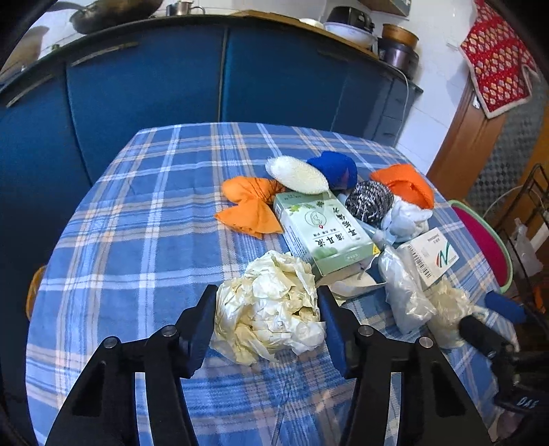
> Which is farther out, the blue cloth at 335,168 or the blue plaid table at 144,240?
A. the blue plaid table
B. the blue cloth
B
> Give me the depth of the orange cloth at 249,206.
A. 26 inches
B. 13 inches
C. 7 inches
C
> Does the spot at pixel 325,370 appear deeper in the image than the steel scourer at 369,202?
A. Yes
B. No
B
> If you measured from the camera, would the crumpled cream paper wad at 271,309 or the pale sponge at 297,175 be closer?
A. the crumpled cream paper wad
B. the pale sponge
A
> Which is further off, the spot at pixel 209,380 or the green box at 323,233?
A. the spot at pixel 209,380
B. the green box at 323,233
B
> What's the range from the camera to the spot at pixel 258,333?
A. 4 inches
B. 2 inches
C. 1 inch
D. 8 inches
A
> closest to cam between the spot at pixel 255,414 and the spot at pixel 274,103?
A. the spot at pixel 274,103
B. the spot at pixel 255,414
B
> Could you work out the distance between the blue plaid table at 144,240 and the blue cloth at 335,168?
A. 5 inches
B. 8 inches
B
